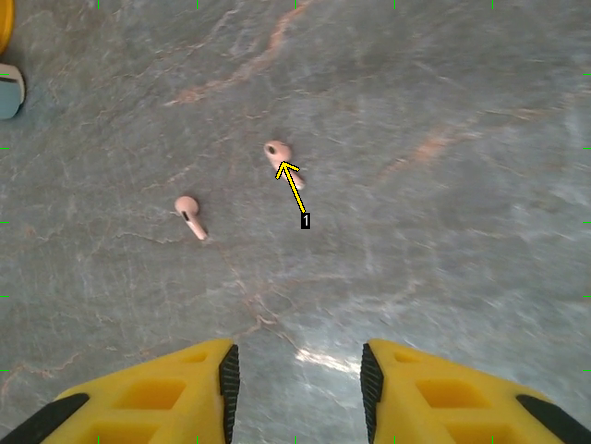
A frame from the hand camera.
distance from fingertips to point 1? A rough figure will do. 6 inches
